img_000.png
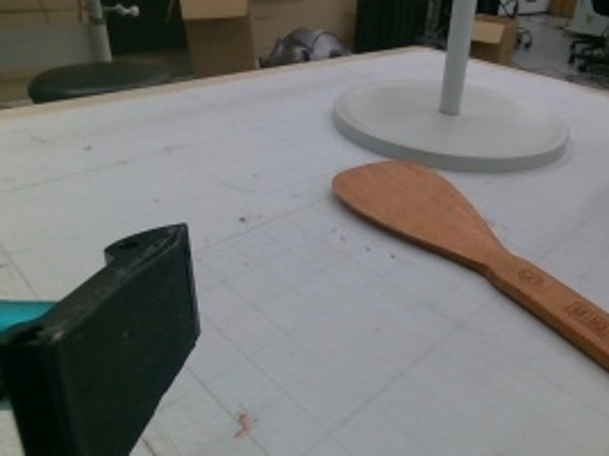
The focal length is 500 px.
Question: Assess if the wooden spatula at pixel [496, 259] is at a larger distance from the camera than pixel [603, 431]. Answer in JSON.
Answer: {"value": true}

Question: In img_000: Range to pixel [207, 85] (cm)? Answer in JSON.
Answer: {"value_cm": 53.0}

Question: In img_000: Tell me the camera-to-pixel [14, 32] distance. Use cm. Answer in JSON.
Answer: {"value_cm": 182.4}

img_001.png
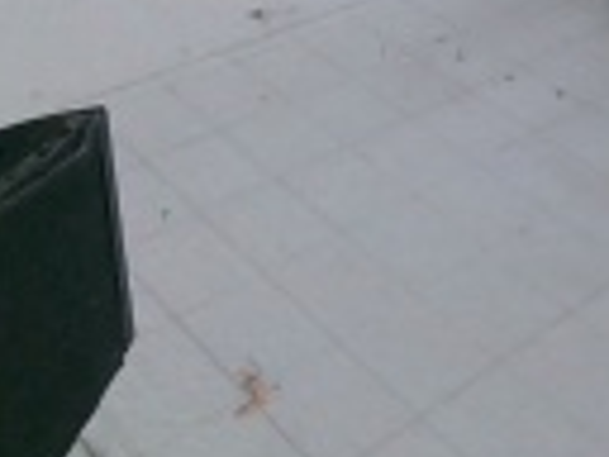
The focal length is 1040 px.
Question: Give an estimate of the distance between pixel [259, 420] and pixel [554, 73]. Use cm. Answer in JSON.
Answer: {"value_cm": 13.5}

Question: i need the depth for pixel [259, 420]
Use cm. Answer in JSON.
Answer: {"value_cm": 18.7}

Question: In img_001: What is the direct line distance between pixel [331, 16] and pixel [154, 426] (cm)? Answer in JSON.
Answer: {"value_cm": 14.9}

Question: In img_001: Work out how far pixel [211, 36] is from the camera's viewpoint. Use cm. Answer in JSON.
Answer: {"value_cm": 29.0}

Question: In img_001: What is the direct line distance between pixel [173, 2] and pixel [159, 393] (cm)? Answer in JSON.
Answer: {"value_cm": 14.7}

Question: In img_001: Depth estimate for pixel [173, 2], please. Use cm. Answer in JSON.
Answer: {"value_cm": 30.6}

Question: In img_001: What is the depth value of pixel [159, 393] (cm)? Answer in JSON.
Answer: {"value_cm": 19.3}

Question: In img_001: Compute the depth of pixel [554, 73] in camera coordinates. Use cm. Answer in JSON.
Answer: {"value_cm": 27.2}

